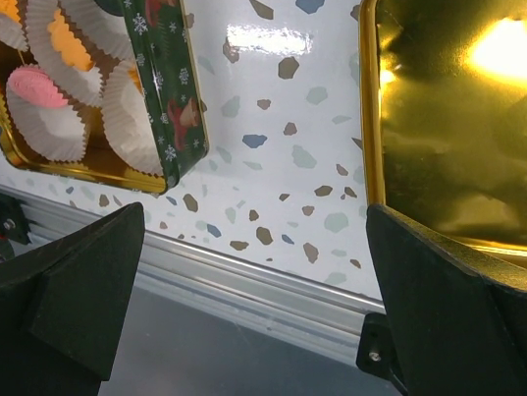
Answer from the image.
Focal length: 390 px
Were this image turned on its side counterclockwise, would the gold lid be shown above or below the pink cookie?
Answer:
Above.
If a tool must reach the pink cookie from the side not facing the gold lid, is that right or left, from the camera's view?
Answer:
Left.
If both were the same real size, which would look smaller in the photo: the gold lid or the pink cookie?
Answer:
The pink cookie.
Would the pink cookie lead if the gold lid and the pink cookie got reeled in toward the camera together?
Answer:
No.
